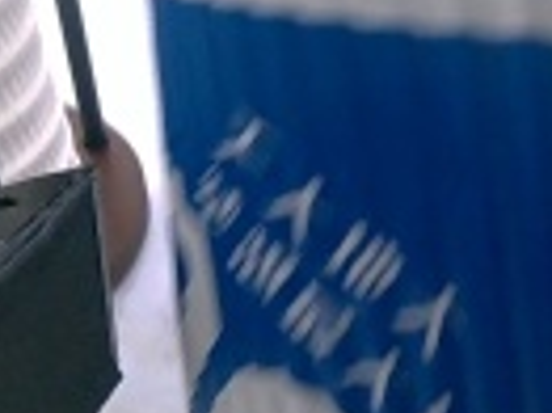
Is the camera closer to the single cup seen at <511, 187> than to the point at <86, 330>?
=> Yes.
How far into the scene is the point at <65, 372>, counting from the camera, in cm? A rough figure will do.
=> 9 centimetres.
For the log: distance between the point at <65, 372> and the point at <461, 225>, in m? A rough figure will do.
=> 0.05 metres.
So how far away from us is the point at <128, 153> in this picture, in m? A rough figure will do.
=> 0.29 metres.
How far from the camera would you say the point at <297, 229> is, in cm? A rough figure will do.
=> 7 centimetres.
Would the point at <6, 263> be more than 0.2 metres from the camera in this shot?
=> No.
